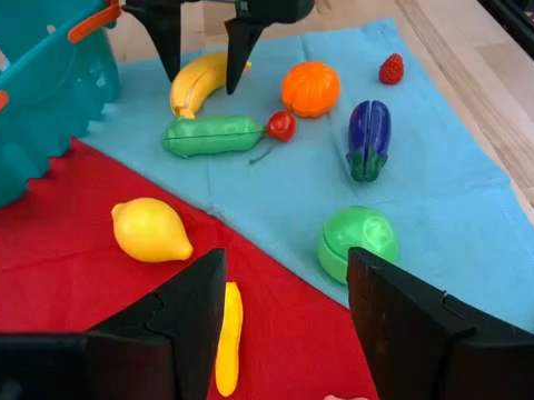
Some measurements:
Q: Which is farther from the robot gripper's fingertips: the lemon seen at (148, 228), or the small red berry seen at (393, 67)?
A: the small red berry
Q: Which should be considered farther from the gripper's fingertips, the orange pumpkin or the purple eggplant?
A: the orange pumpkin
